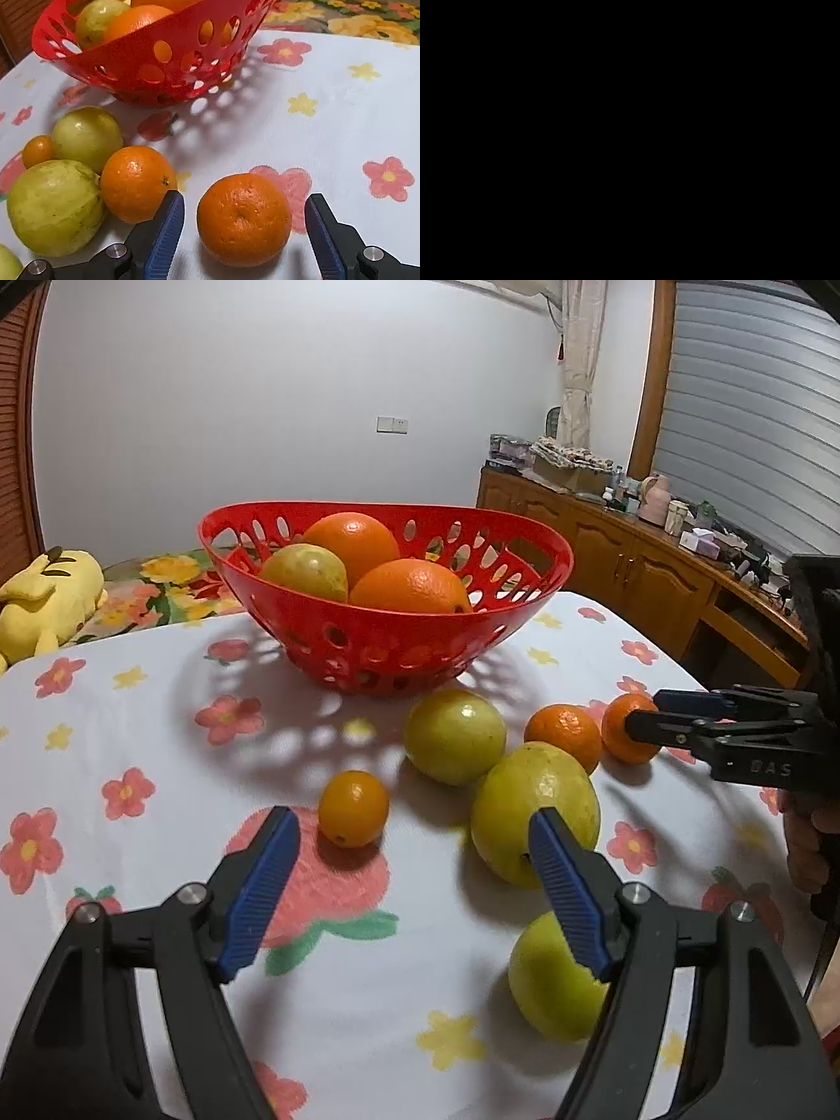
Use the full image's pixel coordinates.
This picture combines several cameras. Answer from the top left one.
<question>Please work out how wide the orange at x=245, y=219 is. Report lengths in millimeters. Roughly is fine. Answer in JSON.</question>
<answer>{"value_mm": 45}</answer>
